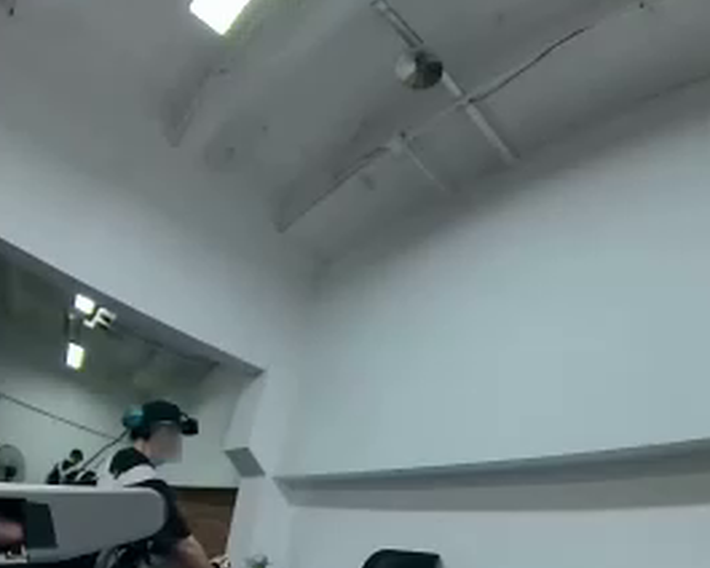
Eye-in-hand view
the spot at pixel (448, 68) distance from viewpoint: 2.1 meters
the spot at pixel (159, 111) camera distance: 3.0 meters
distance the spot at pixel (288, 355) to the spot at pixel (159, 111): 2.0 meters
which farther the spot at pixel (255, 304) vs the spot at pixel (344, 459): the spot at pixel (255, 304)
